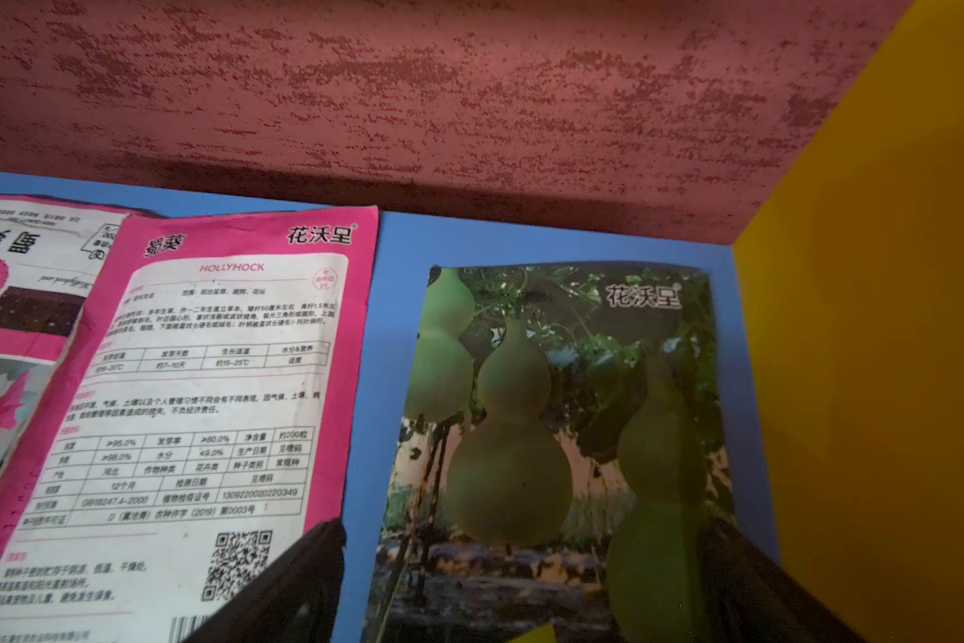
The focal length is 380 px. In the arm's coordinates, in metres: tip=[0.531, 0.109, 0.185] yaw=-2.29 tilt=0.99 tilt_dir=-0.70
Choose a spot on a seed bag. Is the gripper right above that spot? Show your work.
Seed bag: at (552, 419)
Where the gripper would land: (516, 546)
Error right in the image ≈ 0.012 m
Error up in the image ≈ 0.036 m
Image right, in the arm's axes = (cos(yaw), sin(yaw)) = (cos(-2.29), sin(-2.29)) = (-0.659, -0.752)
Image up, in the arm's axes = (-sin(yaw), cos(yaw)) = (0.752, -0.659)
Move = error right × image right + error up × image up = 0.012 × (-0.659, -0.752) + 0.036 × (0.752, -0.659) = (0.019, -0.033) m
Target = tip + move = (0.531, 0.109) + (0.019, -0.033) = (0.550, 0.076) m
Length of the move = √(0.019² + (-0.033)²) = 0.038 m
Lined up (within 0.02 m)? 0.038 ≥ 0.02, so no
